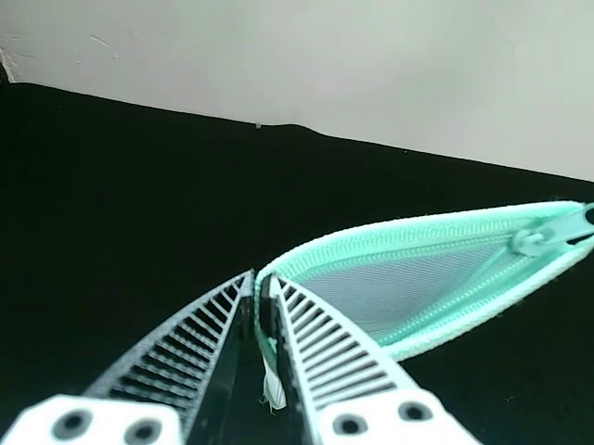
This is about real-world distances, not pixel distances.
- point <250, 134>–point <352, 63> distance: 15 centimetres
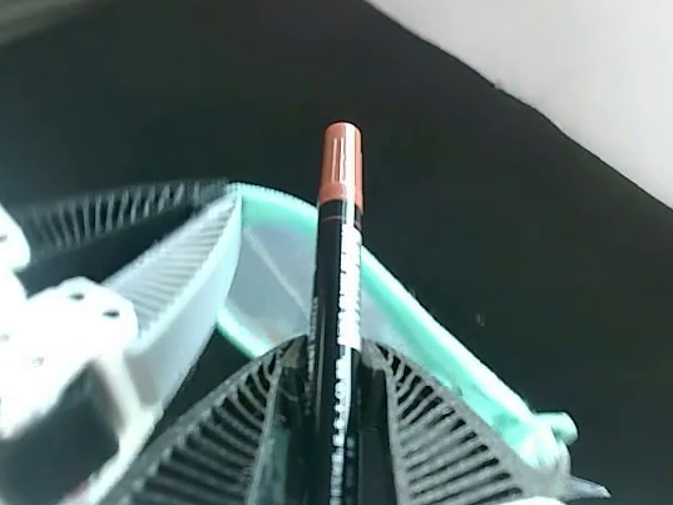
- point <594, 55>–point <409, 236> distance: 19 centimetres
